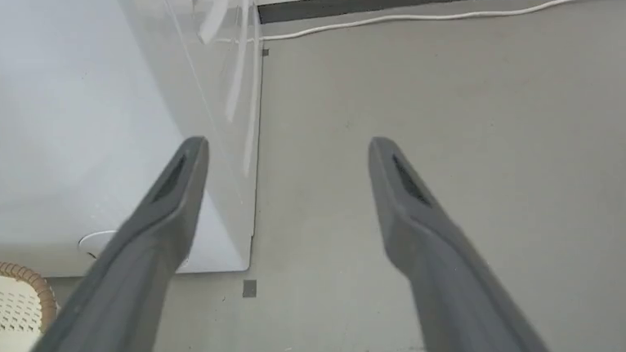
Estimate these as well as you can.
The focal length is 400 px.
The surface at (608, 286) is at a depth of 48.3 centimetres.
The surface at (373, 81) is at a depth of 67.5 centimetres.
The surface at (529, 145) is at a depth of 58.8 centimetres.
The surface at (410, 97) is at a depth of 64.9 centimetres.
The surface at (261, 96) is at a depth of 67.7 centimetres.
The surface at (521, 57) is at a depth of 68.3 centimetres.
